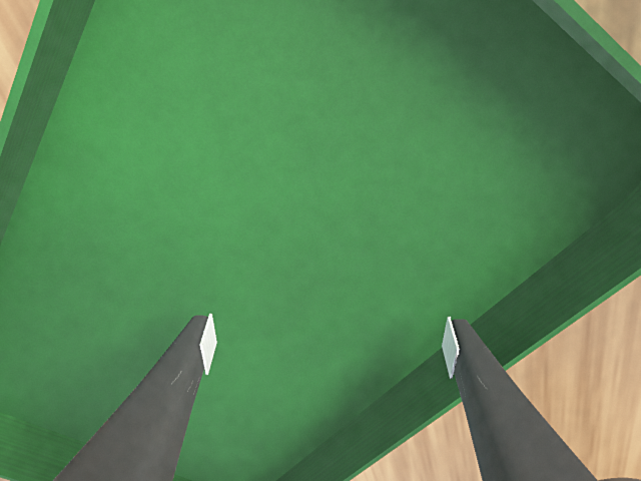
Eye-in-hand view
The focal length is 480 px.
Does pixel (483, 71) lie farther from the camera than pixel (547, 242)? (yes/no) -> no
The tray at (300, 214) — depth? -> 0.164 meters
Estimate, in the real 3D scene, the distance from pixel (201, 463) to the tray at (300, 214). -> 0.165 meters
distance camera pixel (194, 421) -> 0.232 meters
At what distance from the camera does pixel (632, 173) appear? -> 0.153 meters
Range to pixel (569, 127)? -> 0.144 meters
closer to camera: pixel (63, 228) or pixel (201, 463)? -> pixel (63, 228)
